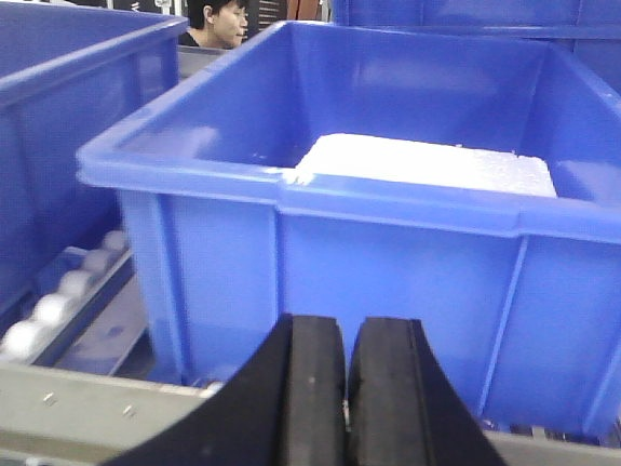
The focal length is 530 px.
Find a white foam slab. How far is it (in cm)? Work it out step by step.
Pixel: (421, 167)
Edges: (302, 158), (548, 170)
Size in pixels = √((548 − 302)² + (170 − 158)²) = 246 px
Physical size ≈ 25.4 cm
Distance = focal length × physical size ÷ size in pixels = 530 × 25.4 ÷ 246 = 54.7 cm
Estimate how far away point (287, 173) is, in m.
0.282
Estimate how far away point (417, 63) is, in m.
0.681
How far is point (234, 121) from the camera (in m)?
0.488
